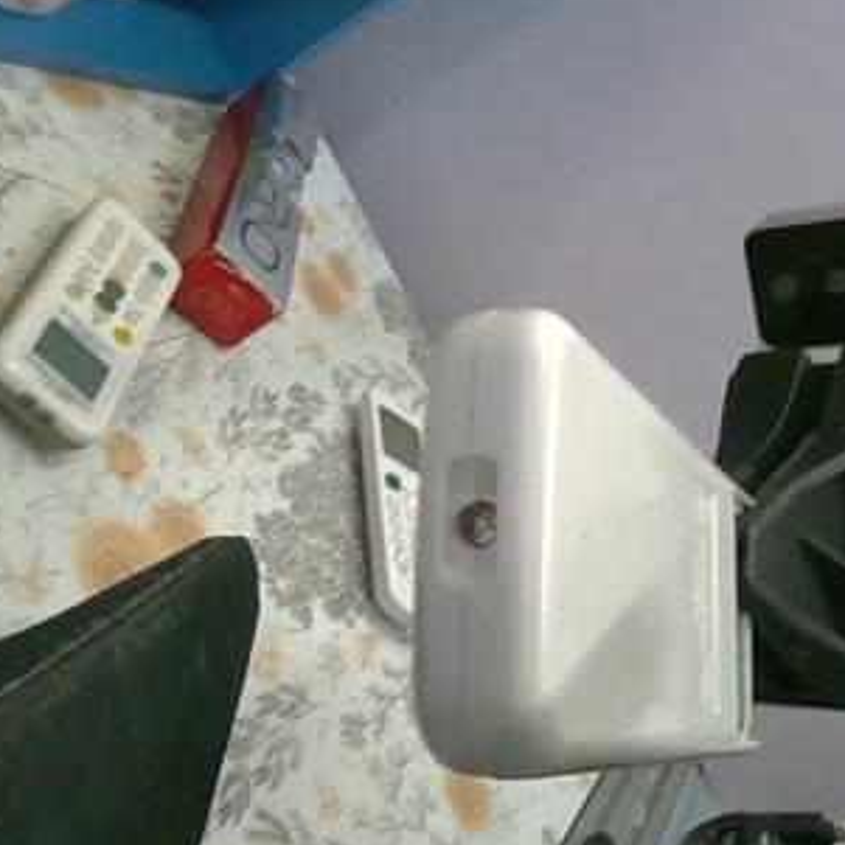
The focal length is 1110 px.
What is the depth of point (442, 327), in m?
0.819
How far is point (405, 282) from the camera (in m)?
0.820
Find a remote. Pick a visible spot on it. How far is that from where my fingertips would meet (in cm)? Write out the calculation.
Where the fingertips would meet: pixel (577, 570), depth: about 14.9 cm
Remote: pixel (57, 369), depth: about 40.4 cm
Ahead = object depth - fingertip depth = 40.4 - 14.9 = 25.5 cm
Right of the fingertips: about -19.4 cm
Down from the fingertips: about -4.3 cm
Total distance = sqrt(ahead^2 + right^2 + down^2) = sqrt(25.5^2 + (-19.4)^2 + (-4.3)^2) = 32.3 cm
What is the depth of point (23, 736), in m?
0.090
